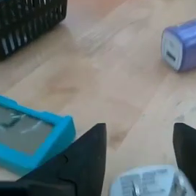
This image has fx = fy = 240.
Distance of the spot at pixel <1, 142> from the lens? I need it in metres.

About 0.128 metres

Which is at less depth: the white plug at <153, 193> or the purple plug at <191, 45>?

The white plug

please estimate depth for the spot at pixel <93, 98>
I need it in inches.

About 6.4 inches

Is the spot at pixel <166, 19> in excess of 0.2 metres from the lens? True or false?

True

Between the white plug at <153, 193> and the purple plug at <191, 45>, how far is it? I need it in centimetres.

About 11.6 centimetres

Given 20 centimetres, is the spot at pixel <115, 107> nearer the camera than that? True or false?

True

